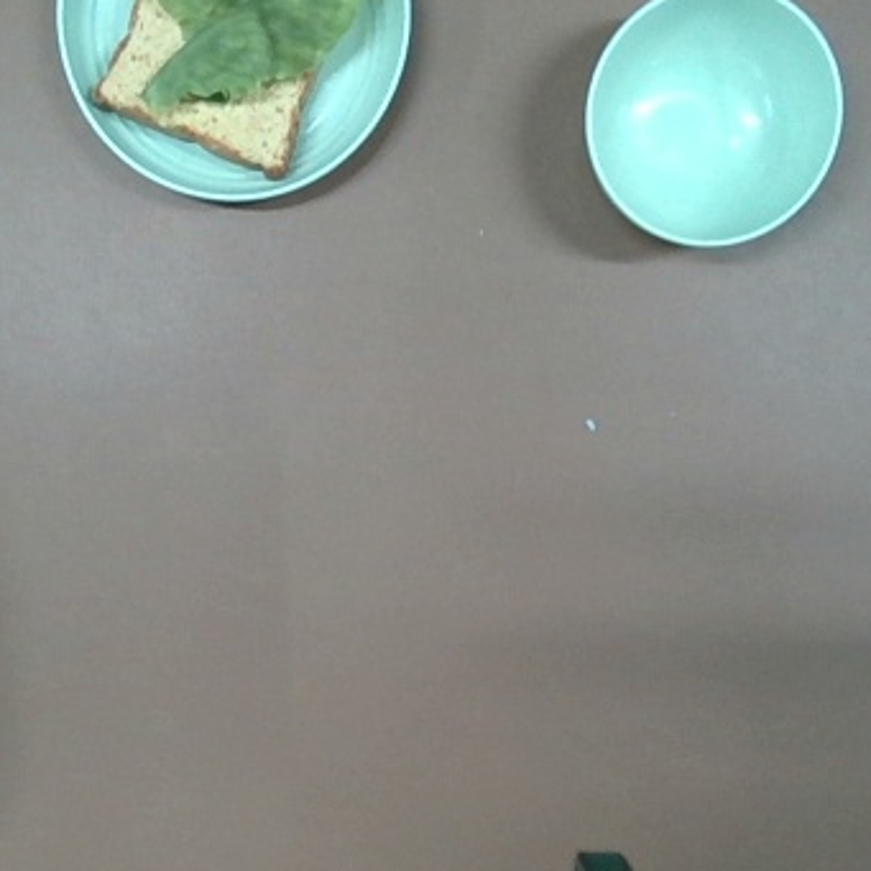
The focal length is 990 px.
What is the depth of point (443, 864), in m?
0.649
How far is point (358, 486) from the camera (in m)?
0.613
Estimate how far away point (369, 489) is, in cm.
61.3
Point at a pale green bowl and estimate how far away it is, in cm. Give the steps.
Location: (713, 98)
Edge pixels: (588, 113), (841, 113)
Size in pixels = 841 - 588 = 253 px
Real size ≈ 13.2 cm
Depth = focal length * real size / size in pixels = 990 * 13.2 / 253 = 51.7 cm
